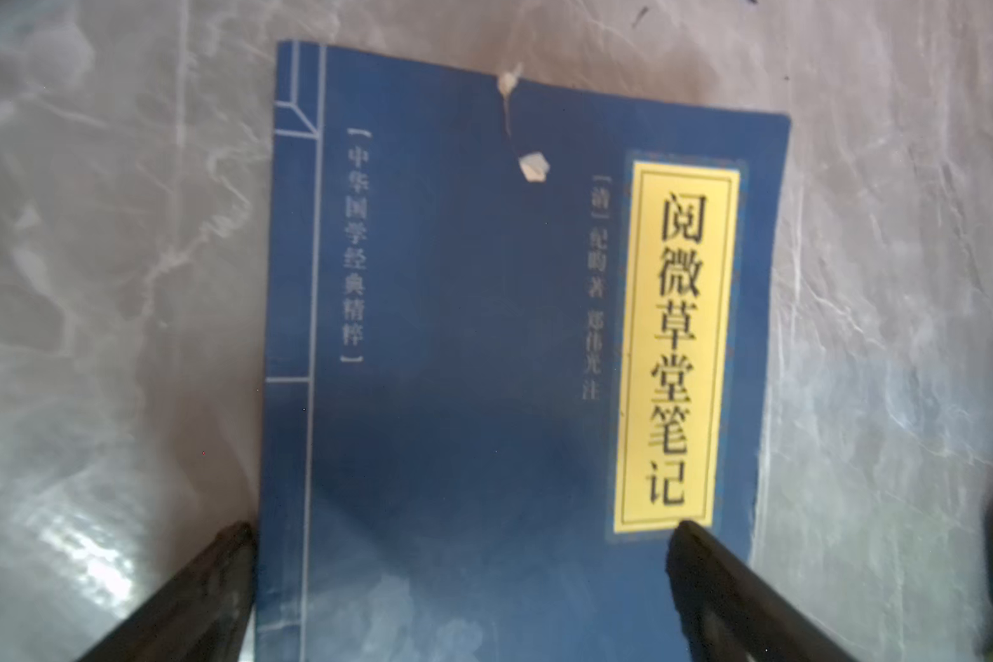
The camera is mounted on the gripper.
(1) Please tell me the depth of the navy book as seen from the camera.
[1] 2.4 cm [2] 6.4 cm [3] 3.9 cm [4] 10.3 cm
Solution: 4
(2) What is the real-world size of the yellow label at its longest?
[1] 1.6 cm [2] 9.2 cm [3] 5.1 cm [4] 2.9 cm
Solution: 2
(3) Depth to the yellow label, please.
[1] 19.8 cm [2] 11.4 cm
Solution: 2
